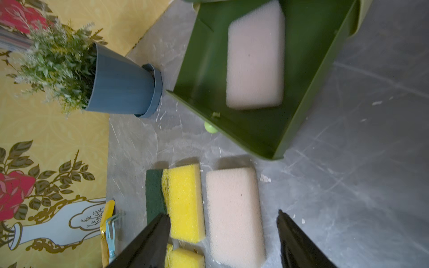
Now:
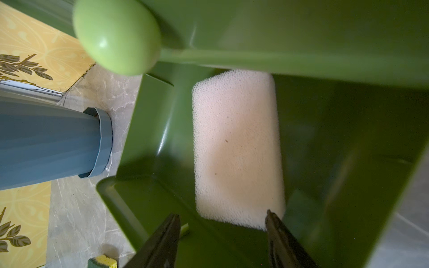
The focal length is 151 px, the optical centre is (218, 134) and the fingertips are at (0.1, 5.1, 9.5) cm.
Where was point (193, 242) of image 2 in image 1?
[221, 124]
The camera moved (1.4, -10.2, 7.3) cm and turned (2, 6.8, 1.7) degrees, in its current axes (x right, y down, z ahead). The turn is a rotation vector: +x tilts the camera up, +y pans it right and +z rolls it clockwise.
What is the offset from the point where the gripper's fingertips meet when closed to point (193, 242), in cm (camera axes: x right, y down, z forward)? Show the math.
Same point in image 1: (221, 124)
Lens distortion: small
Corrected for the turn = (221, 124) rotated by (-2, -6.8, -1.7) degrees = (203, 129)
Parallax in y = 129 - 242 = -113 px
Pixels from centre = 129 - 134 = -5 px
Depth = (focal length * move down - pixels from centre * move ahead) / parallax = (151 * (-10.2) - (-5) * 7.3) / (-113) = (-1540.2 - (-36.5)) / (-113) = -1503.7 / (-113) = 13.3 cm
Right of the camera: about -2.2 cm
Down from the camera: about 8.9 cm
From the fingertips = (right, down, depth) - fingertips = (-2.2, 8.9, 13.3) - (0.1, 5.1, 9.5) = (-2.3, 3.8, 3.8) cm
Would closing now pinch that exact spot? no
